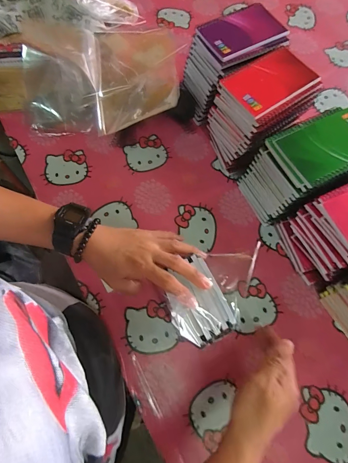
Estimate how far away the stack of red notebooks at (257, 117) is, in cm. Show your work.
Endpoints: (218, 159), (311, 69)
Physical size ≈ 22.4 cm
Size in pixels = √((311 - 218)² + (159 - 69)²) = 129 px
Focal length ≈ 290 px
Distance = focal length × physical size / size in pixels = 290 × 22.4 / 129 = 50.4 cm
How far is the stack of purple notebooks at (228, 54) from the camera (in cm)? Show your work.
Endpoints: (194, 119), (288, 31)
Physical size ≈ 24.0 cm
Size in pixels = √((288 - 194)² + (119 - 31)²) = 129 px
Distance = focal length × physical size / size in pixels = 290 × 24.0 / 129 = 54.0 cm
